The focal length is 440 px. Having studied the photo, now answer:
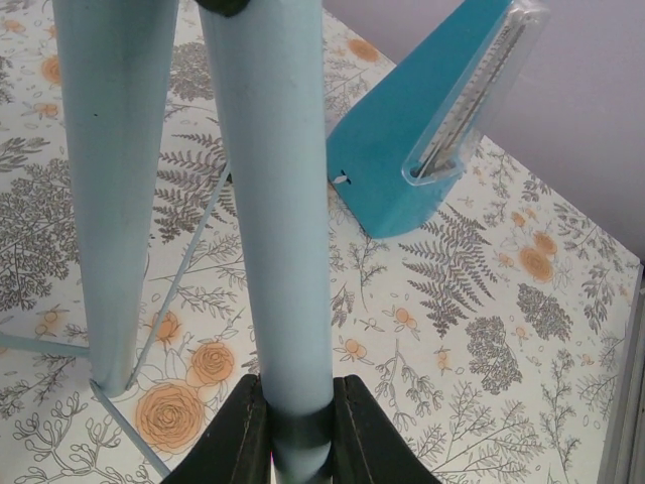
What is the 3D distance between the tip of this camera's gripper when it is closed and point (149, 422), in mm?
190

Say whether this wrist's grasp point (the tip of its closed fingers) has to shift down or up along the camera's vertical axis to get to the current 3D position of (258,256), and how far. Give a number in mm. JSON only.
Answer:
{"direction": "up", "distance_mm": 32}

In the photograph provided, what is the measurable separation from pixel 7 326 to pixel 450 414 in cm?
30.1

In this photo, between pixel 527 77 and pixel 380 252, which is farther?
pixel 527 77

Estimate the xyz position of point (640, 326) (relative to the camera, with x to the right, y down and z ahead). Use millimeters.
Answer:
(338, 90, 484)

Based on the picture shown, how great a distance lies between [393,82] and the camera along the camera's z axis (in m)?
0.340

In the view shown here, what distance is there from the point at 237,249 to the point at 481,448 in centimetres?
23.0

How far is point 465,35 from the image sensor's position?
29.3cm

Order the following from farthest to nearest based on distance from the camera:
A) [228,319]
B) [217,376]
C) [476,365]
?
[476,365] → [228,319] → [217,376]

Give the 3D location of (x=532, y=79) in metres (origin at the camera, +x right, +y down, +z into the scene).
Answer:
(0.265, -0.206, 0.567)

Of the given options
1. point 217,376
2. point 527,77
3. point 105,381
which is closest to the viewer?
point 105,381

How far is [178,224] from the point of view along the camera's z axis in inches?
12.74

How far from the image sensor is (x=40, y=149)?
1.023 ft

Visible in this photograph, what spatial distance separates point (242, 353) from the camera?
0.289m

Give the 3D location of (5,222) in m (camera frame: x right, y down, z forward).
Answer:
(-0.209, -0.013, 0.272)

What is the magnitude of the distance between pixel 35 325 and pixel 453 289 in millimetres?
324

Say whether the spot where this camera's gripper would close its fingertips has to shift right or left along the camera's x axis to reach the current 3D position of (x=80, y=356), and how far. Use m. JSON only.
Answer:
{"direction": "left", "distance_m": 0.138}

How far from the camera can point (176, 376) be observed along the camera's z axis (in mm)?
264

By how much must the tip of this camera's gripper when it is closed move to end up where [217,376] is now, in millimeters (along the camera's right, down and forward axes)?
(-63, 51, 179)

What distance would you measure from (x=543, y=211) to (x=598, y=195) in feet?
0.417

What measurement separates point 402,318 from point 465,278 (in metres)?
0.090

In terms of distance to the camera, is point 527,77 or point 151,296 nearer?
point 151,296

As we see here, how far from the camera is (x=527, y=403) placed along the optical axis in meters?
0.360

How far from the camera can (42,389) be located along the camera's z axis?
23.1cm

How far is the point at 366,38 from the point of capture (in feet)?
2.091

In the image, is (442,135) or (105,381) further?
(442,135)

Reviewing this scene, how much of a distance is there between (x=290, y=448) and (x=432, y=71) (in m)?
0.306
